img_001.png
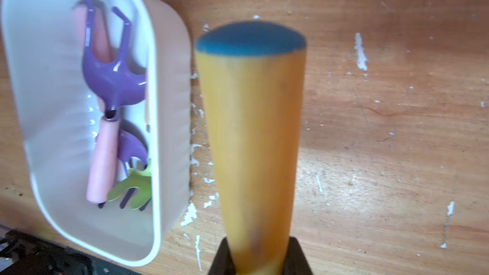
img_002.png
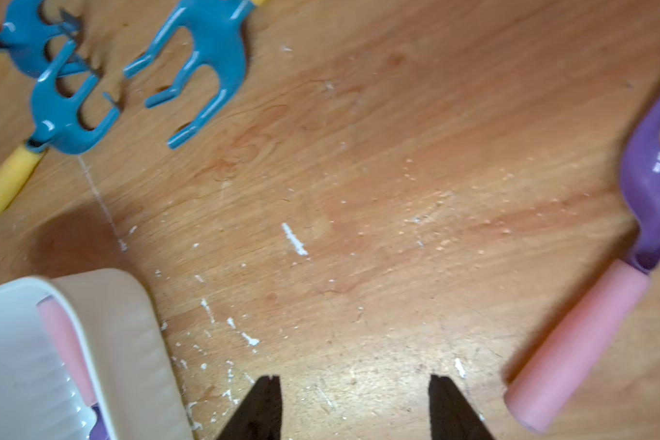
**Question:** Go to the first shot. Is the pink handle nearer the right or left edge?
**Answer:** left

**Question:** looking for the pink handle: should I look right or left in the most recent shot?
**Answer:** right

